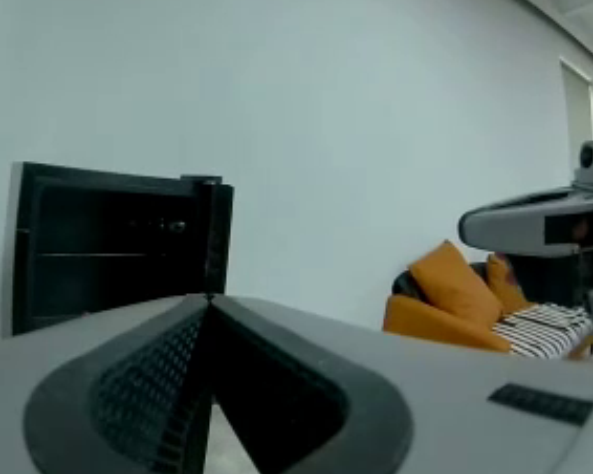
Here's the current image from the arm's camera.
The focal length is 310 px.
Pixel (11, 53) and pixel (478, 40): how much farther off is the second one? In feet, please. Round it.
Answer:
4
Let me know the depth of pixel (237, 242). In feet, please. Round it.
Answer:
4
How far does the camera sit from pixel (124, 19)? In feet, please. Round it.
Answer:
3
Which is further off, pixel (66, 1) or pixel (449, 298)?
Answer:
pixel (449, 298)
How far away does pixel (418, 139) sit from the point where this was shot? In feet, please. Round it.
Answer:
6
